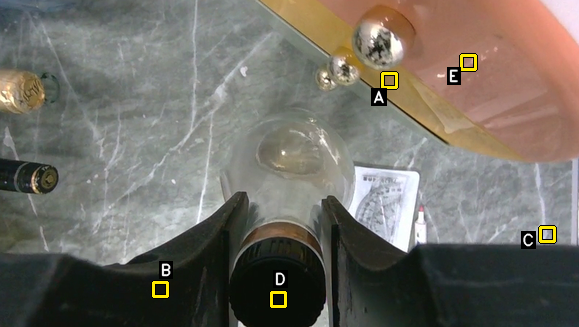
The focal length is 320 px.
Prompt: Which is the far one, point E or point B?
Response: Looks like point E.

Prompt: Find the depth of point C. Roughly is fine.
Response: It's 35 cm away.

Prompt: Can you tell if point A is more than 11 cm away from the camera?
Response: yes

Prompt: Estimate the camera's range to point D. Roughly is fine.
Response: The camera is 9 cm from point D.

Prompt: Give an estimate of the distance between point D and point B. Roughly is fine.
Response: approx 5 cm

